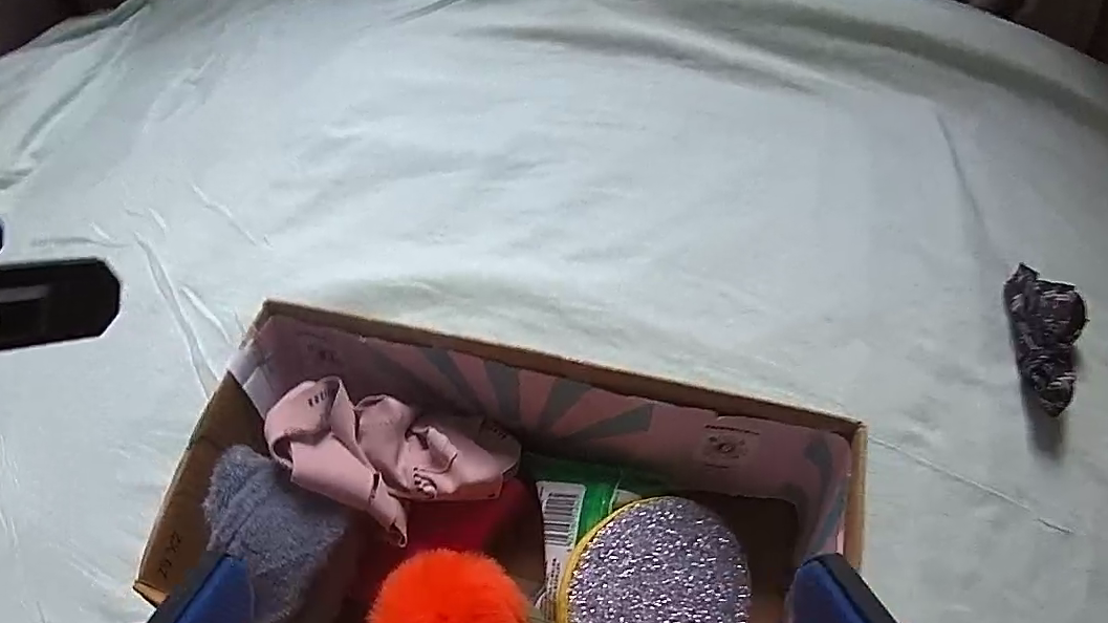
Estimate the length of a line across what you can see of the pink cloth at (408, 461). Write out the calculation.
Actual span ≈ 10.0 cm
Opposite edges: (289, 392), (473, 499)
Span in the image = √((473 − 289)² + (499 − 392)²) = 213 px
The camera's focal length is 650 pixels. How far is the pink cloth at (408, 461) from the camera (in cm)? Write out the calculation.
Depth = focal length × actual span / span in the image = 650 × 10.0 / 213 = 30.5 cm
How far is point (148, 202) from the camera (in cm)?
54.8
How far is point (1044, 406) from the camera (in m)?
0.321
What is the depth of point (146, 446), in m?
0.401
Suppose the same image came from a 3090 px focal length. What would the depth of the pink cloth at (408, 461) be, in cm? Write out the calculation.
Depth = focal length × actual span / span in the image = 3090 × 10.0 / 213 = 145.1 cm
